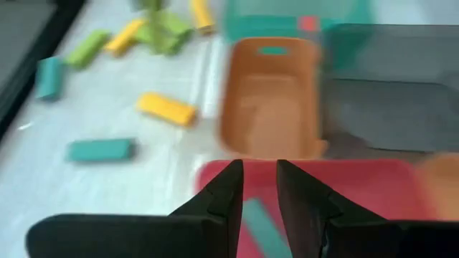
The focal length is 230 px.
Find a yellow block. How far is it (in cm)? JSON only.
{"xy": [177, 112], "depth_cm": 28.9}
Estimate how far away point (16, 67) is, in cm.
35.7
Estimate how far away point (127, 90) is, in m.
0.333
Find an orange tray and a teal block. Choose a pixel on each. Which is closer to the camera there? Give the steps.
Orange tray: at (270, 115), depth ≈ 29.5 cm
Teal block: at (268, 239), depth ≈ 21.7 cm
Depths: 21.7 < 29.5
Closer: teal block
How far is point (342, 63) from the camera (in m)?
0.299
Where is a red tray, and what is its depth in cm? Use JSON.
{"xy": [376, 183], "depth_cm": 23.2}
